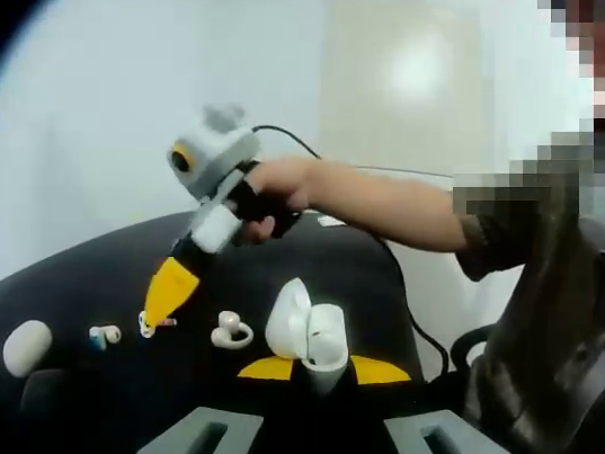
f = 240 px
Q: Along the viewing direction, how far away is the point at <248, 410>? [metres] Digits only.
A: 0.057
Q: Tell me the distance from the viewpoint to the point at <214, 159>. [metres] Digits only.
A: 0.180
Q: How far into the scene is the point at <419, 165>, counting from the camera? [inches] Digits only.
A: 26.0
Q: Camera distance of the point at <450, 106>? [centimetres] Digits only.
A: 58.7
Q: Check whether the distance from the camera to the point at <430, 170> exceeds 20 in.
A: Yes.
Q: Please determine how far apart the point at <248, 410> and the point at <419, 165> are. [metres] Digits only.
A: 0.756
